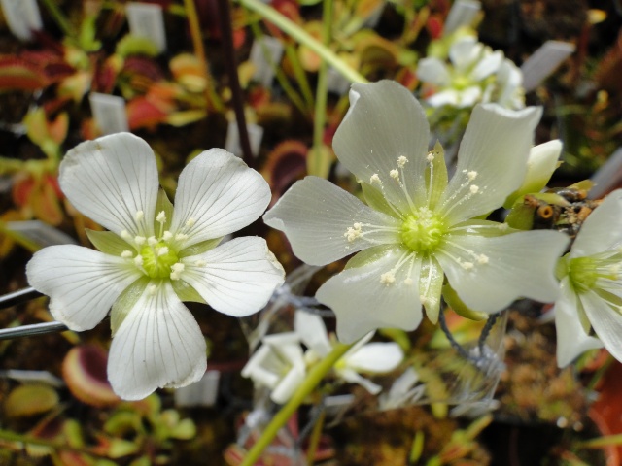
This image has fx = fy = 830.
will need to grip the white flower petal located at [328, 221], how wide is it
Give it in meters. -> 0.007
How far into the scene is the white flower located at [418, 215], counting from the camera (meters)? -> 0.078
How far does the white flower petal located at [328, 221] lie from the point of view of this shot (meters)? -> 0.073
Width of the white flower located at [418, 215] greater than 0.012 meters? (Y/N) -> Y.
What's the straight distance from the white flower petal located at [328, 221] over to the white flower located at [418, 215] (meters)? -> 0.010
